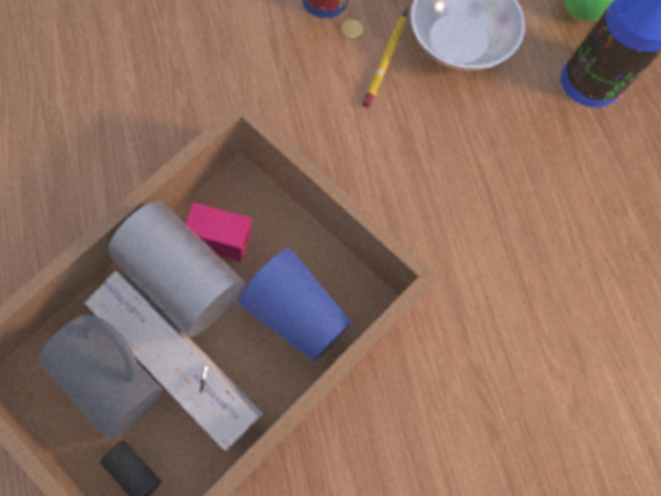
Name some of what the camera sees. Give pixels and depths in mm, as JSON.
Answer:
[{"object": "box", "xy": [176, 361], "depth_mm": 632}, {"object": "mug", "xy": [174, 268], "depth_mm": 603}]

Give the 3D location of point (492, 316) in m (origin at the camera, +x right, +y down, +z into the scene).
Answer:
(0.161, 0.070, 0.735)

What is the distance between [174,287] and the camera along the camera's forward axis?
60.1 centimetres

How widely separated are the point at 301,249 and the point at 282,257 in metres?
0.079

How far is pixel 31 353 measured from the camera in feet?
2.153

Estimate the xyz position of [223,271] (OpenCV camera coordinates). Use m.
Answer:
(-0.096, 0.021, 0.616)

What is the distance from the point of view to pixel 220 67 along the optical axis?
797 millimetres

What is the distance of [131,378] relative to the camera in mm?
593

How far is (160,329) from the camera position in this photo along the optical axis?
2.093ft

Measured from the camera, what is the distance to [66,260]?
62.0 centimetres

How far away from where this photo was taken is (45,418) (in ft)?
2.091

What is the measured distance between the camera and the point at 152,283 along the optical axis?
609 millimetres
